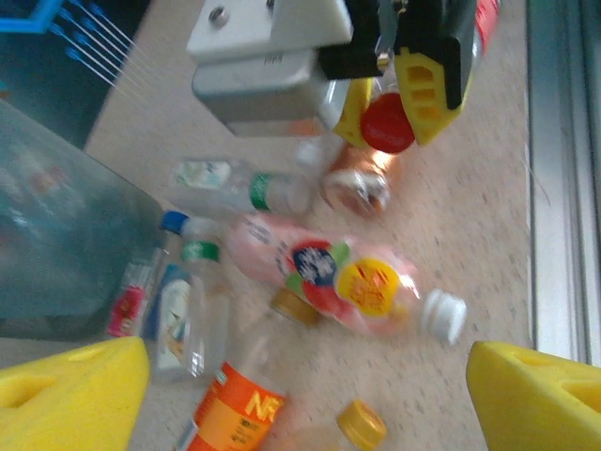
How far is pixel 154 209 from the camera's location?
45.2cm

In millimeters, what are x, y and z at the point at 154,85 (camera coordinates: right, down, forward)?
(-258, -246, 643)

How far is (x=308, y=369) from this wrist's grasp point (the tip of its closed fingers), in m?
0.23

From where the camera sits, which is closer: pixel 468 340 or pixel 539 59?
pixel 468 340

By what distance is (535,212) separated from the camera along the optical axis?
27.3 cm

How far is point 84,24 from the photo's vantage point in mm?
678

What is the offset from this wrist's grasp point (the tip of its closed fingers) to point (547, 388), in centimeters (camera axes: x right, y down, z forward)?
(4.3, -0.5, -2.8)

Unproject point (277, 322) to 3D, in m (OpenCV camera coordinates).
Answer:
(-0.019, 0.080, 0.301)

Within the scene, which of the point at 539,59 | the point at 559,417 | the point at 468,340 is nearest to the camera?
the point at 559,417

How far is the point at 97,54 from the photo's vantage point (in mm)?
699

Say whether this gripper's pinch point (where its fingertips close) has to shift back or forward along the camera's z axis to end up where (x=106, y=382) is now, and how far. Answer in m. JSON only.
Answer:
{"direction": "back", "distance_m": 0.017}

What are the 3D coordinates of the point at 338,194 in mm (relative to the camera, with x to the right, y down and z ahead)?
(32, -26, 305)

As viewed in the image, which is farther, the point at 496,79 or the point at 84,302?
the point at 84,302

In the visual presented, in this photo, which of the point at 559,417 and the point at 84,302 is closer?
the point at 559,417

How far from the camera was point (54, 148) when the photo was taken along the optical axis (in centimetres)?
34.4

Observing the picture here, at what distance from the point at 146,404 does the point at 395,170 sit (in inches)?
13.43

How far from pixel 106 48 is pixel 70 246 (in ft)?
1.79

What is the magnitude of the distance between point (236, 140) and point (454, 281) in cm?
32.0

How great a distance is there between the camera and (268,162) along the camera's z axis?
431 mm

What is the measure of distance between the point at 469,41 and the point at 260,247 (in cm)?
21.5

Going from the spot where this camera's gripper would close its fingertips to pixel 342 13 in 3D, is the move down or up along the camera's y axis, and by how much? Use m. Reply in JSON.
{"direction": "up", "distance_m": 0.082}

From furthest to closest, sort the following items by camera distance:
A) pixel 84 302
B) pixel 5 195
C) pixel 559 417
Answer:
pixel 84 302, pixel 5 195, pixel 559 417

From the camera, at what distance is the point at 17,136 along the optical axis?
0.31 m

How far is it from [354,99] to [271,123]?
0.278 feet

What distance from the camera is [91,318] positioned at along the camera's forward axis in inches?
15.86

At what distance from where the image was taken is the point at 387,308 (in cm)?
24.1

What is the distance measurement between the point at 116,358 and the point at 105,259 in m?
0.34
